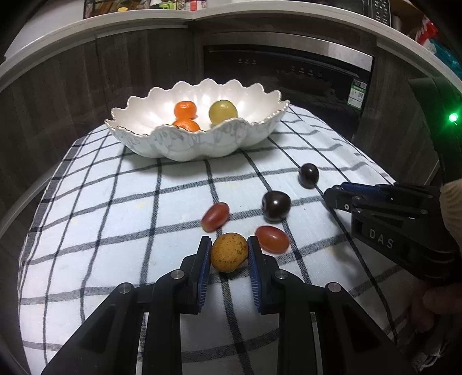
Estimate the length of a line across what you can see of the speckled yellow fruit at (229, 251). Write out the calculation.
Real size ~ 2.6 cm
Edges: (229, 232), (229, 272)
Size in the image = 272 - 232 = 40 px
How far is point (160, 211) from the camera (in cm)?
16.8
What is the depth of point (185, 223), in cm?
15.8
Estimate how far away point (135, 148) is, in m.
0.180
